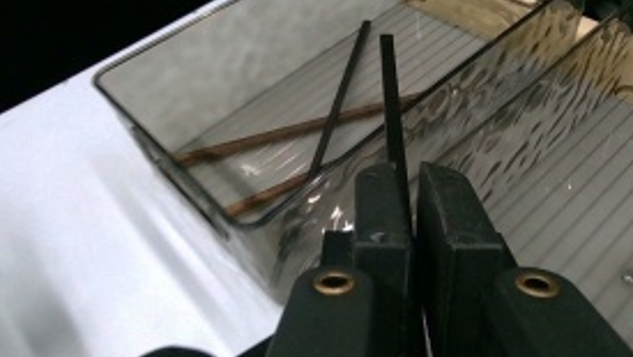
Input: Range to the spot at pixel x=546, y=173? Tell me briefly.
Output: Around 277 mm.
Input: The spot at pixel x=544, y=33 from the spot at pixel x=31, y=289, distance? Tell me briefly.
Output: About 326 mm.
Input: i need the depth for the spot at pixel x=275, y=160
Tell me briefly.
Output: Estimated at 322 mm.
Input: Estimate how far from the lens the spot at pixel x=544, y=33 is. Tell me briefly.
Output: Roughly 275 mm.
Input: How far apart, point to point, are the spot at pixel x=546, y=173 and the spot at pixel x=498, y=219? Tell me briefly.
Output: 44 mm
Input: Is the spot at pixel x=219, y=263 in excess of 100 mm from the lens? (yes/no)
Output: Yes.
